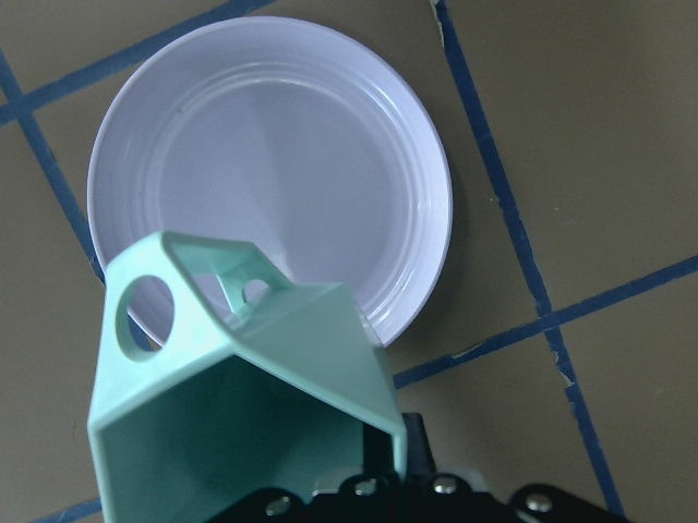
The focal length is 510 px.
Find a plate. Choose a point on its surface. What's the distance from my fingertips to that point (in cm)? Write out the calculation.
Where the fingertips would meet: at (391, 444), depth ~ 16.0 cm
Plate: at (265, 131), depth ~ 29.2 cm
Forward = object depth - fingertip depth = 29.2 - 16.0 = 13.2 cm
Right of the fingertips ~ -6.2 cm
Down from the fingertips ~ -13.4 cm
Straight-line distance = sqrt(forward**2 + right**2 + down**2) = sqrt(13.2**2 + (-6.2)**2 + (-13.4)**2) = 19.8 cm
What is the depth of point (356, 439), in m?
0.197
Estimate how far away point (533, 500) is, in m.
0.105
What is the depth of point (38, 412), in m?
0.329
